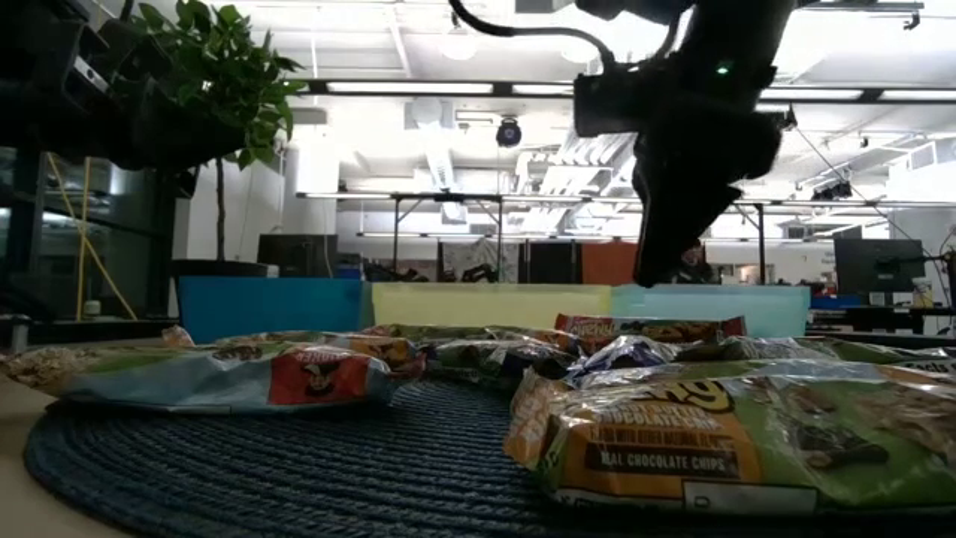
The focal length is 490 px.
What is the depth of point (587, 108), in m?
0.312
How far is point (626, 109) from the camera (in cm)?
30.5
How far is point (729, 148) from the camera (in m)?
0.229
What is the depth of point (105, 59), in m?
0.381
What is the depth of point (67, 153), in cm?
39.3
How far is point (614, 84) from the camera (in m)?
0.289
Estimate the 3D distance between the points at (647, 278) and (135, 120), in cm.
38.5
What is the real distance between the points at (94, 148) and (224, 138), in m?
0.095
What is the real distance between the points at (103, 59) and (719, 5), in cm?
44.5
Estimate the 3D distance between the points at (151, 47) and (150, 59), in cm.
1.0
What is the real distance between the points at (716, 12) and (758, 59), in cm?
3.7
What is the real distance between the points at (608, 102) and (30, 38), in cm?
44.3
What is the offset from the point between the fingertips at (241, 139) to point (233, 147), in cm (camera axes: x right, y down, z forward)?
-0.6, 0.6, -0.1
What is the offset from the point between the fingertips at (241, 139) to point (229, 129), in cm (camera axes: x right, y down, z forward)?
-0.6, -0.7, -0.7
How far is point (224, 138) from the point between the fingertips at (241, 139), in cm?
1.3
